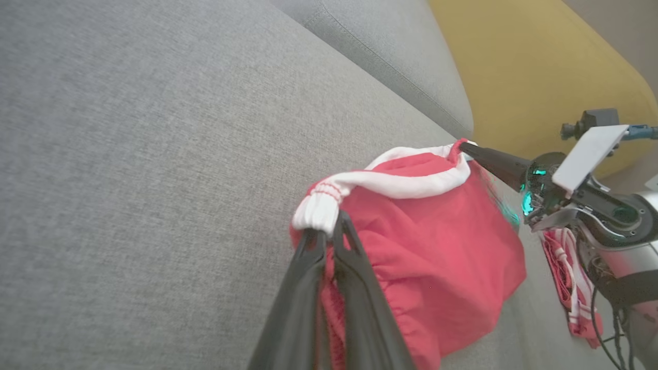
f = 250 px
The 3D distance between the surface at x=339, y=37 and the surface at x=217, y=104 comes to 39.8 cm.
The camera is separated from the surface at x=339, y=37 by 47.5 cm.
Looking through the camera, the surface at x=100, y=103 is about 11.9 cm away.
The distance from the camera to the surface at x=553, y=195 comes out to 23.1 cm.
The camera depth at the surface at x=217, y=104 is 15.8 cm.
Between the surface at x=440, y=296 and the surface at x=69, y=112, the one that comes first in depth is the surface at x=69, y=112.
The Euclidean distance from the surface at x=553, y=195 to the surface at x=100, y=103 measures 34.5 cm.
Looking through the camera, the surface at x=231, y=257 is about 12.3 cm away.
